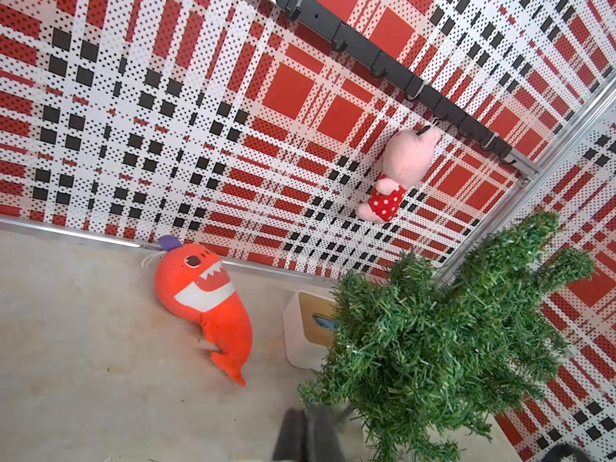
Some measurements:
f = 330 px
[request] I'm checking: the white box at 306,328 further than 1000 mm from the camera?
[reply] no
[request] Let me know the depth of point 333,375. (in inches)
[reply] 14.0 in
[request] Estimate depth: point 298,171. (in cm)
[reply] 67.6 cm
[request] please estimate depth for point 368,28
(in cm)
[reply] 53.6 cm
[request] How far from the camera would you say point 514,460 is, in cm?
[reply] 69.7 cm
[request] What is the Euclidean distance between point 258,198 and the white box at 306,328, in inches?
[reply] 10.4 in
